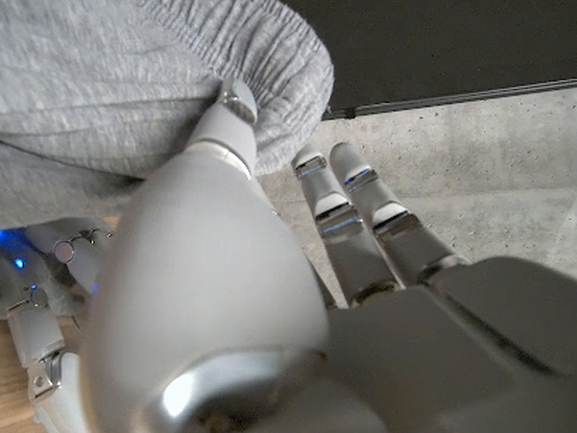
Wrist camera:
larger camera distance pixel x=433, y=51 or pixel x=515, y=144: Pixel x=515, y=144
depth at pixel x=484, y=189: 826 millimetres
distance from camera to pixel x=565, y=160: 821 millimetres
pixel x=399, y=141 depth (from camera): 868 millimetres
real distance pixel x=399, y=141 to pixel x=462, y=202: 194 millimetres
